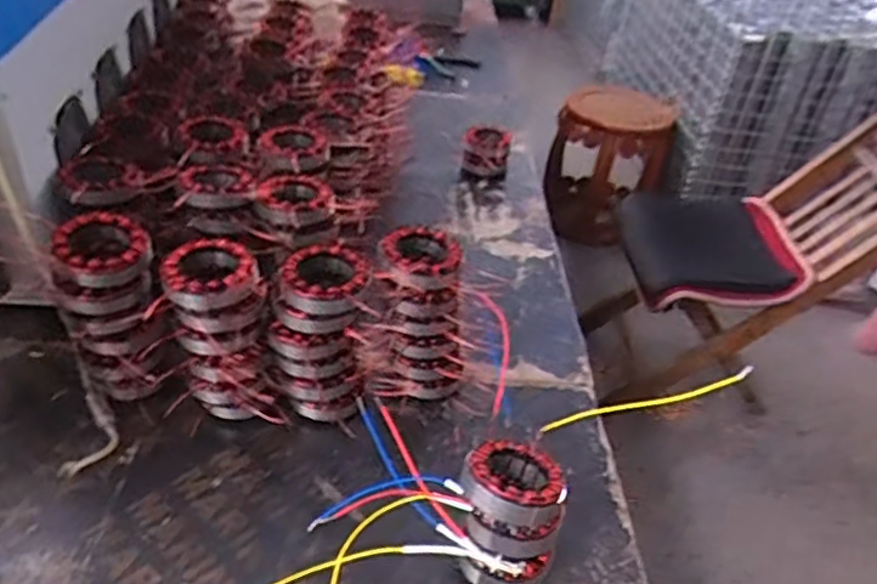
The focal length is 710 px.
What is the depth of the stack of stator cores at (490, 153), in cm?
129.5
